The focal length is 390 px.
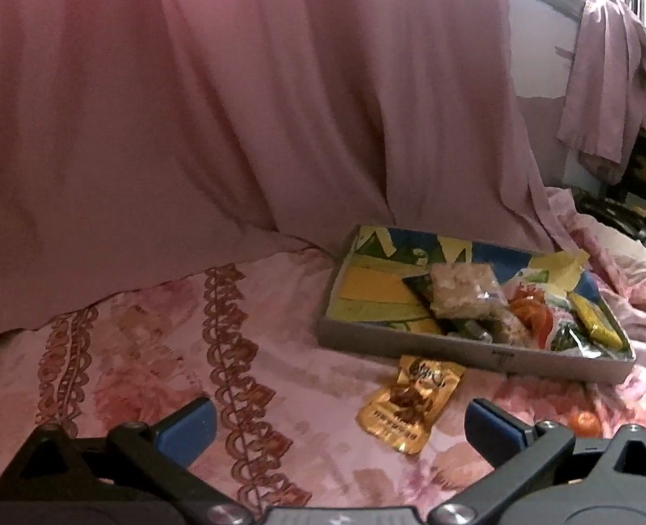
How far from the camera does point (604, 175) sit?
817mm

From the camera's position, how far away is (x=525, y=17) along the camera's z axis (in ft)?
2.081

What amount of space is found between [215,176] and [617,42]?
95.7cm

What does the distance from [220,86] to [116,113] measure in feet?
0.501

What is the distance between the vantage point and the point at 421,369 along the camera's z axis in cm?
33.2

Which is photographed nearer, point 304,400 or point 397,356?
point 304,400

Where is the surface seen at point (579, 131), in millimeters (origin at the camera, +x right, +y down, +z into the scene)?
(607, -337, 752)

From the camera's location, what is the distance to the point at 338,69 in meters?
0.549

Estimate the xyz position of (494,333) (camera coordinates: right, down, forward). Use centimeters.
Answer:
(17.4, 6.9, 36.3)

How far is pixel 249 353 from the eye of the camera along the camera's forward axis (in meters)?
0.346

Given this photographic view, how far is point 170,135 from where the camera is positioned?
511 mm

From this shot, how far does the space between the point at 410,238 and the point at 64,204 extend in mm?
499

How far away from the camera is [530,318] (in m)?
0.378

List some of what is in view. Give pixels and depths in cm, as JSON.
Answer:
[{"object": "pink curtain", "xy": [181, 127], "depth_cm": 50.8}, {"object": "pink flowered bedspread", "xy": [129, 363], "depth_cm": 32.4}]

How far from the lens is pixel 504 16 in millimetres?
477

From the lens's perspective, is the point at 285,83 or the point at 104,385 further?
the point at 285,83

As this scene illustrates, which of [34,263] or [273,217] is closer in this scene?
[34,263]

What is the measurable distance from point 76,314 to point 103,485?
386mm
